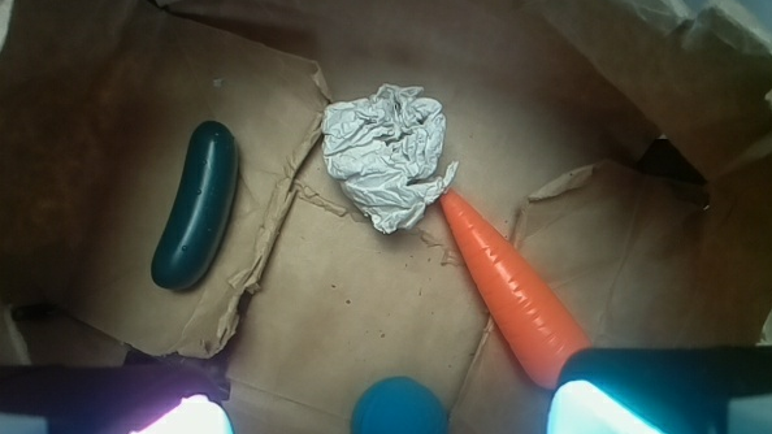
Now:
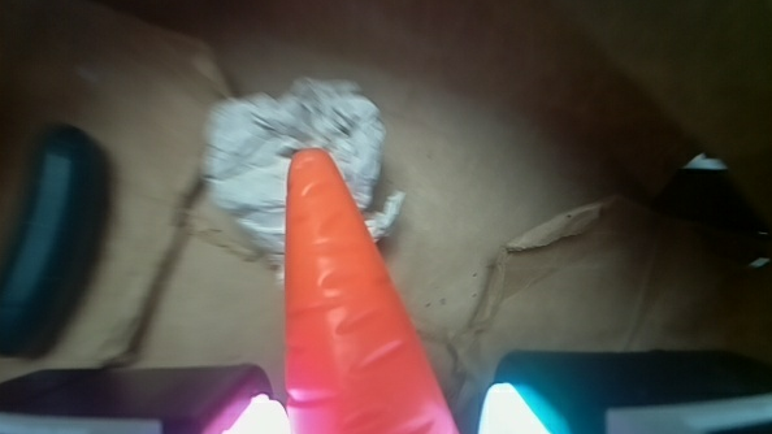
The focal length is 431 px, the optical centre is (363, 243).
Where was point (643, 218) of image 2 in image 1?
[629, 176]
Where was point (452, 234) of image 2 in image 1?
[489, 192]
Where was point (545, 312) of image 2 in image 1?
[557, 246]
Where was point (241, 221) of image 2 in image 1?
[347, 185]
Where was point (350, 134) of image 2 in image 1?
[423, 123]
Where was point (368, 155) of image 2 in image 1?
[436, 137]
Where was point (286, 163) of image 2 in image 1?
[380, 143]
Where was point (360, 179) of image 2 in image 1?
[431, 154]
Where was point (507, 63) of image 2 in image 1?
[527, 67]
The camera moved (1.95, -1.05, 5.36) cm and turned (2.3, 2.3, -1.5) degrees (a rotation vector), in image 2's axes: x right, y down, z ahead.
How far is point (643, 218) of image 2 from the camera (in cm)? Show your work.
Match in image 1: (629, 176)
Lens distortion: too large to triangulate
Depth by eye ~ 12.8 cm
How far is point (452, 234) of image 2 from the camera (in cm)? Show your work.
Match in image 1: (489, 192)
Lens distortion: small
Corrected for the turn = (489, 192) rotated by (-2.3, -2.3, 1.5) degrees = (471, 213)
Shift in y = 213 - 234 = -21 px
Pixels from centre = 213 - 243 = -30 px
Depth = (focal length * move down - pixels from centre * move ahead) / shift = (431 * (-1.05) - (-30) * 5.36) / (-21) = (-452.55 - (-160.8)) / (-21) = -291.75 / (-21) = 13.9 cm
